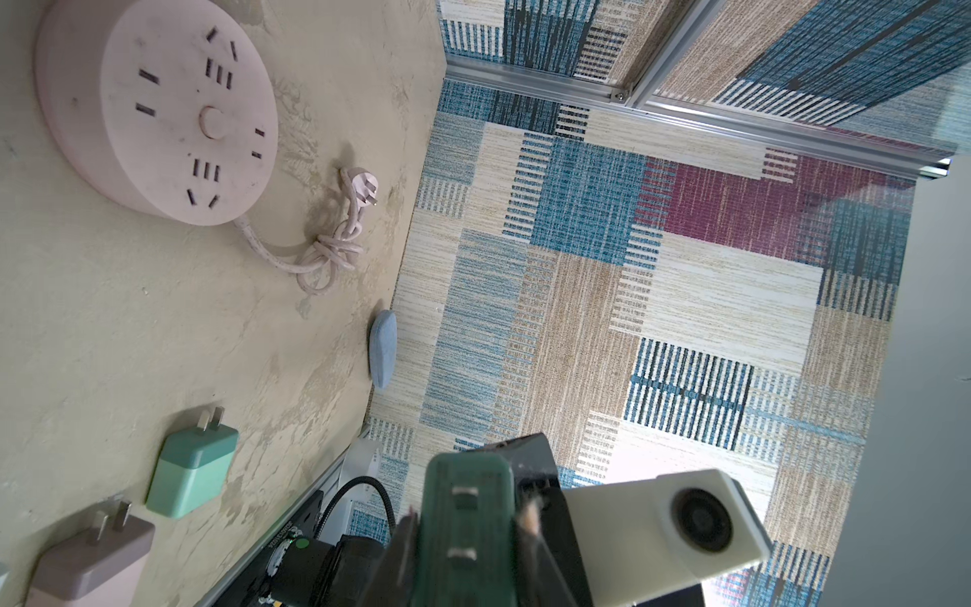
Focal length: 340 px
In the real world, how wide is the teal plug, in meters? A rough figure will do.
0.05

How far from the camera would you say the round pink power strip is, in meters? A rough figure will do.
0.14

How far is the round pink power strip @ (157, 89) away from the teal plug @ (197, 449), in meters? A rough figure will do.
0.21

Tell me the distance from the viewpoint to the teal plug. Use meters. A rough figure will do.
0.23

